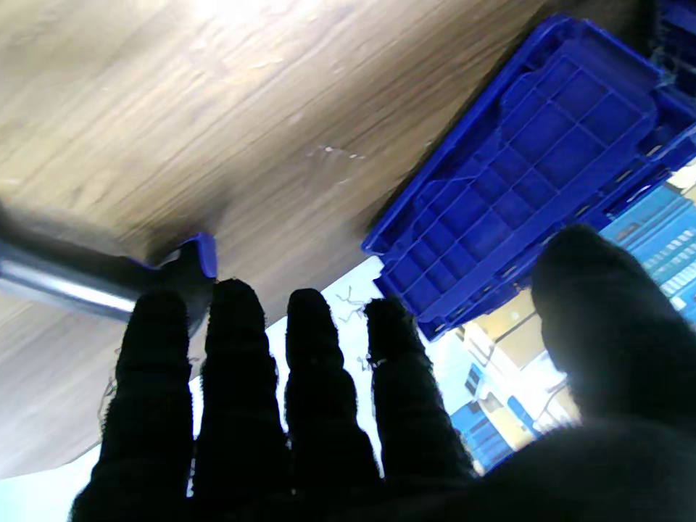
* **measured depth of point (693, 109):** 28 cm
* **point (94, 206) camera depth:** 23 cm
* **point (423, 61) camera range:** 30 cm
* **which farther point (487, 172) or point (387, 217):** point (387, 217)
